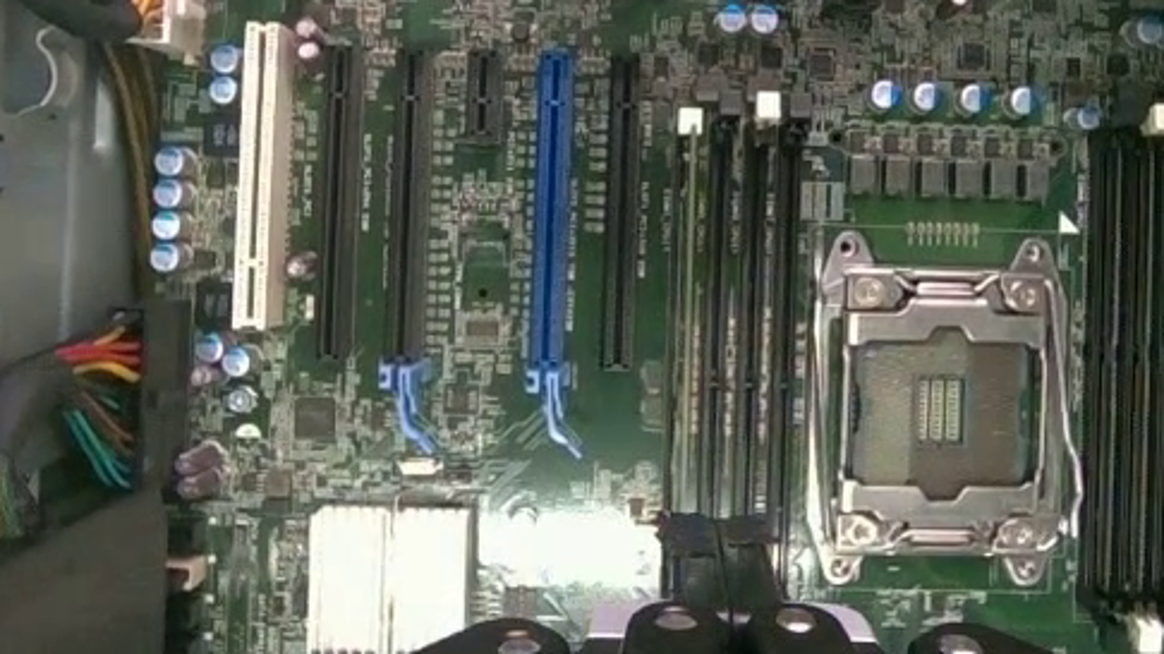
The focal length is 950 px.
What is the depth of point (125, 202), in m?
0.27
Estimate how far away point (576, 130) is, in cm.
28.1
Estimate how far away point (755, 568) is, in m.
0.12
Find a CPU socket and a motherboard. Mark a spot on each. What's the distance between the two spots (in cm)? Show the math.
CPU socket: at (940, 398), depth ≈ 28.0 cm
Motherboard: at (578, 231), depth ≈ 28.0 cm
Offset across the image ≈ 11.8 cm
Depth offset = 28.0 - 28.0 = 0.0 cm
Total distance = √(offset across the image² + depth offset²) = √(11.8² + 0.0²) = 11.8 cm
